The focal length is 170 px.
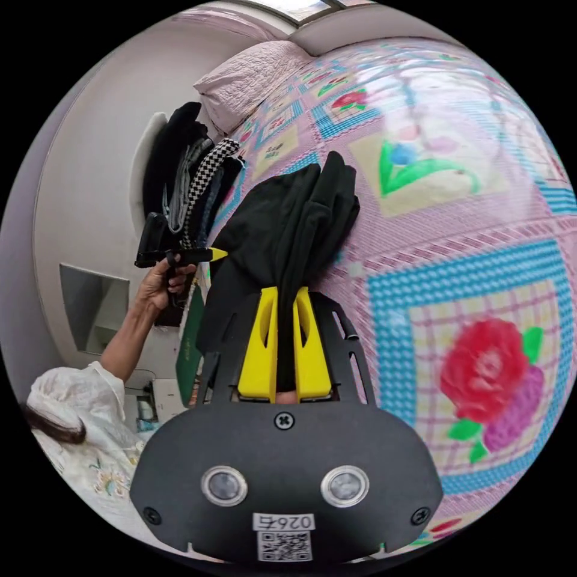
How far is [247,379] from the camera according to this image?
63mm

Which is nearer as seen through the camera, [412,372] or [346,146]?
[412,372]

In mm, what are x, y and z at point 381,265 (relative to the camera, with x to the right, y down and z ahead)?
(97, -28, 158)

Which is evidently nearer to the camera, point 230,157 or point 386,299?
point 386,299

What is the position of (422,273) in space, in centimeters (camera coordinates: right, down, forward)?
(12.6, -1.8, 12.7)

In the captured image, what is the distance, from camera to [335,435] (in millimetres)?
40

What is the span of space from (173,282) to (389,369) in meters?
0.337

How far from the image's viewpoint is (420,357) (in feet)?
0.381

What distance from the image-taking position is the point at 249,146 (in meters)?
0.588

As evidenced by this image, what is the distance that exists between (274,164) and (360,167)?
0.273m

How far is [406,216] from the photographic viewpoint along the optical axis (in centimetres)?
14.4

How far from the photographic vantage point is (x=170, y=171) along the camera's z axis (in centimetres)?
41.5

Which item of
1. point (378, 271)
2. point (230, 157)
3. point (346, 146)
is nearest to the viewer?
point (378, 271)

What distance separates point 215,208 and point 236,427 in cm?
71.8

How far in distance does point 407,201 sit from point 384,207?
0.028m

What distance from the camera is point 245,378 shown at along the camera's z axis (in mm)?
63

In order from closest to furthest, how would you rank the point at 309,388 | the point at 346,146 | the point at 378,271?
1. the point at 309,388
2. the point at 378,271
3. the point at 346,146

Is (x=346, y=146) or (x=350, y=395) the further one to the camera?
(x=346, y=146)

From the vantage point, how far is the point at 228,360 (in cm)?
7.0

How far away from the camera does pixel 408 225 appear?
0.142 m

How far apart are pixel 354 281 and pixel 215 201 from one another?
2.086ft

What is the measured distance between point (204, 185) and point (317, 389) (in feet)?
2.284

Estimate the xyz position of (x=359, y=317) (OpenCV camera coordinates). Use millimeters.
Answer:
(75, 26, 167)
